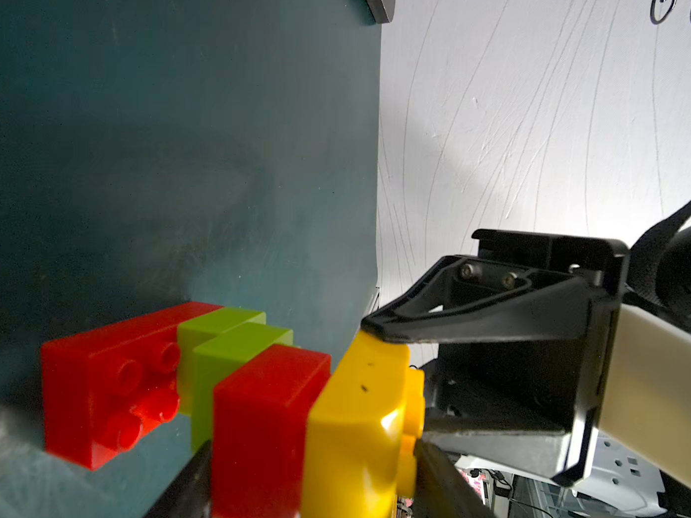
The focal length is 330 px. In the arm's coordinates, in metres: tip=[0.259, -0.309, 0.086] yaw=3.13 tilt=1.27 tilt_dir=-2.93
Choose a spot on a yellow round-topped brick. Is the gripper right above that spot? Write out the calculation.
Yellow round-topped brick: pixel (357, 446)
Going straight down, the gripper lands at: (181, 423)
Offset right in the image ≈ -0.017 m, after correcting for the viewing angle (in raw pixels, the point is right of the landing spot)
Offset up in the image ≈ 0.022 m, after correcting for the viewing angle (in raw pixels, the point is below the landing spot)
Image right, in the arm's axes = (cos(yaw), sin(yaw)) = (cos(3.13), sin(3.13)) = (-1.000, 0.012)
Image up, in the arm's axes = (-sin(yaw), cos(yaw)) = (-0.012, -1.000)
Move = offset right · image right + offset up · image up = -0.017 · (-1.000, 0.012) + 0.022 · (-0.012, -1.000) = (0.017, -0.022) m
New position = tip + move = (0.259, -0.309) + (0.017, -0.022) = (0.276, -0.331) m
Length of the move = √(0.017² + (-0.022)²) = 0.028 m
Lined up (within 0.02 m)? 0.028 ≥ 0.02, so no
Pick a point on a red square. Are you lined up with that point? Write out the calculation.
Red square: pixel (262, 426)
Going straight down, the gripper lands at: (181, 423)
Offset right in the image ≈ -0.022 m, after correcting for the viewing angle (in raw pixels, the point is right of the landing spot)
Offset up in the image ≈ 0.025 m
Image right, in the arm's axes = (cos(yaw), sin(yaw)) = (cos(3.13), sin(3.13)) = (-1.000, 0.012)
Image up, in the arm's axes = (-sin(yaw), cos(yaw)) = (-0.012, -1.000)
Move = offset right · image right + offset up · image up = -0.022 · (-1.000, 0.012) + 0.025 · (-0.012, -1.000) = (0.022, -0.025) m
New position = tip + move = (0.259, -0.309) + (0.022, -0.025) = (0.281, -0.334) m
Length of the move = √(0.022² + (-0.025)²) = 0.033 m
Lined up (within 0.02 m)? 0.033 ≥ 0.02, so no
